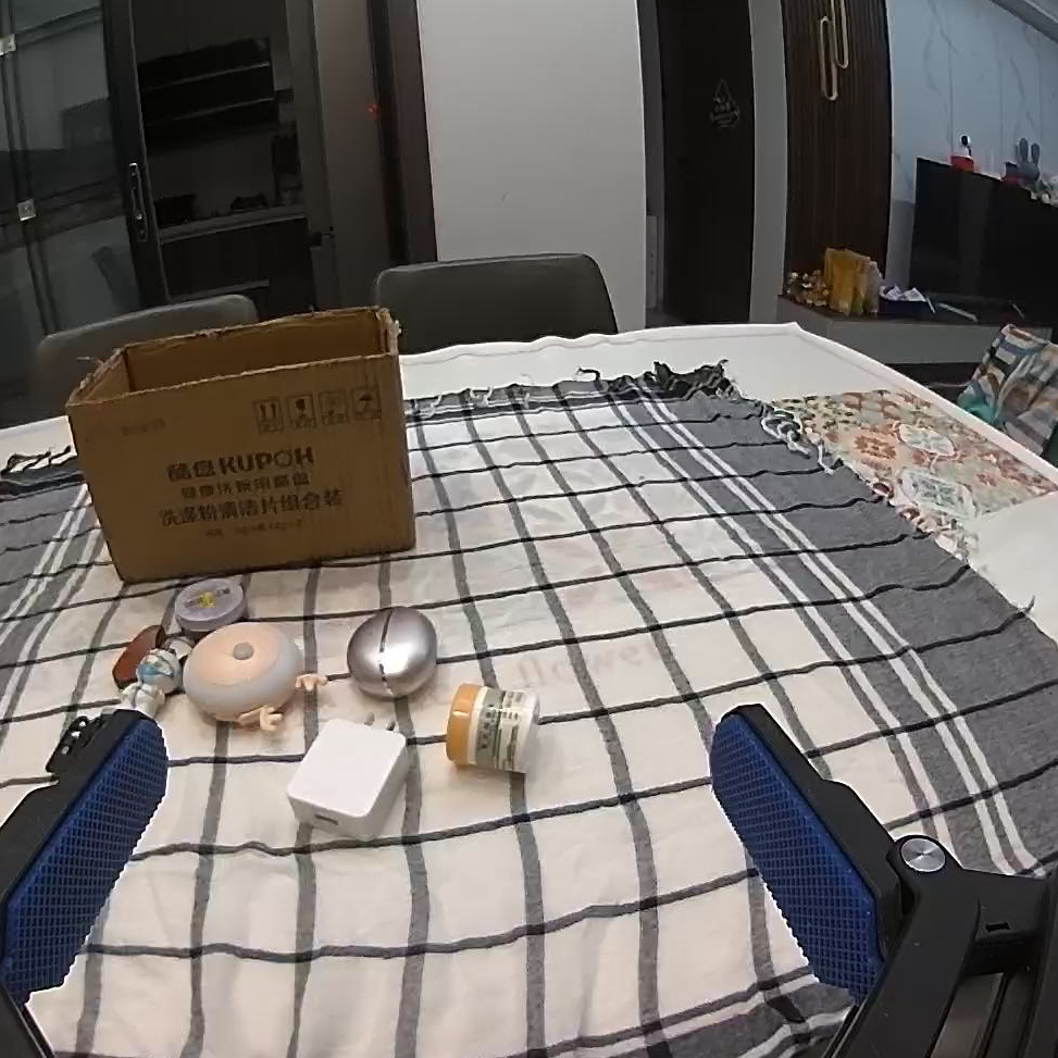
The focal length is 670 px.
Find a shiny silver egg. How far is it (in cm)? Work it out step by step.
Pixel: (389, 640)
Edges: (346, 654), (437, 654)
Apparent size = 437 - 346 = 91 px
True size ≈ 5.1 cm
Depth = focal length * true size / apparent size = 670 * 5.1 / 91 = 37.5 cm
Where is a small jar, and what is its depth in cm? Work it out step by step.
Pixel: (493, 725)
Edges: (447, 723), (533, 736)
Apparent size = sqrt((533 - 447)^2 + (736 - 723)^2) = 87 px
True size ≈ 4.1 cm
Depth = focal length * true size / apparent size = 670 * 4.1 / 87 = 31.6 cm
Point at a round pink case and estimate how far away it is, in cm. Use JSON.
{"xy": [243, 671], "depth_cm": 35.2}
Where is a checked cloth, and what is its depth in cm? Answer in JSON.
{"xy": [642, 600], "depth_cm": 42.4}
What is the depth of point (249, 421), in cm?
42.0
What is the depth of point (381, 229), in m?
1.778
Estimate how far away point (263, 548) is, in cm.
47.4
